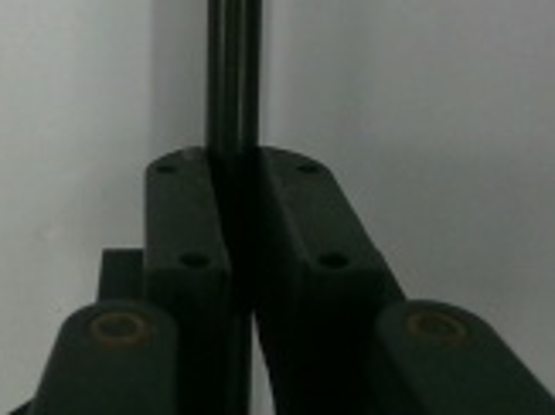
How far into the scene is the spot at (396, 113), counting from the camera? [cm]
11.4 cm.
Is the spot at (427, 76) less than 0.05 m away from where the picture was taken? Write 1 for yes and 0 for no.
0
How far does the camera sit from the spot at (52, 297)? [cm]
11.3 cm.
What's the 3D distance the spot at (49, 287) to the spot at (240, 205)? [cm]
3.9 cm.
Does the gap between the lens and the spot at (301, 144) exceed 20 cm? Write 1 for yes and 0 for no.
0
